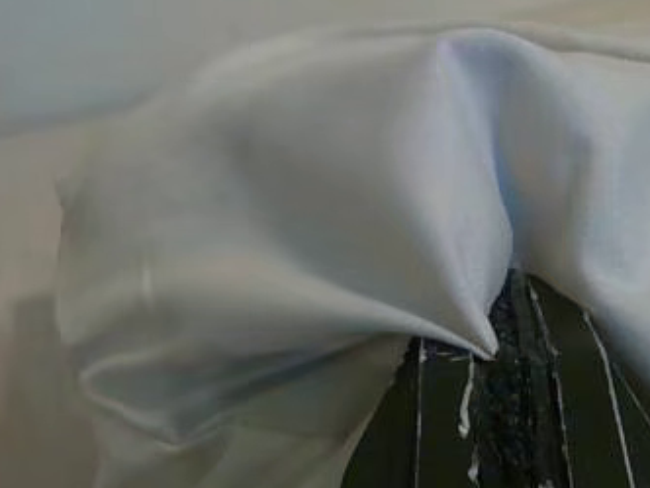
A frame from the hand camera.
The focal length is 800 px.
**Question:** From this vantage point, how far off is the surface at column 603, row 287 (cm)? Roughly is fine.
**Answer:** 9 centimeters.

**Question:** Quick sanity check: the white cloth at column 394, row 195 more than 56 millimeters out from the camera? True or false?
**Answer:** True.

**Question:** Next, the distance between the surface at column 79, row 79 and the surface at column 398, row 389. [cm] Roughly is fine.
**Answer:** 84 centimeters.

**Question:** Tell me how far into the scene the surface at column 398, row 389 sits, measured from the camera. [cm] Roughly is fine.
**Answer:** 8 centimeters.

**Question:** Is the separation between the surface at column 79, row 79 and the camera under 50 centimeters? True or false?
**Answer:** False.

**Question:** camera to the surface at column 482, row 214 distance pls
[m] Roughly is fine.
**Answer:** 0.10 meters.

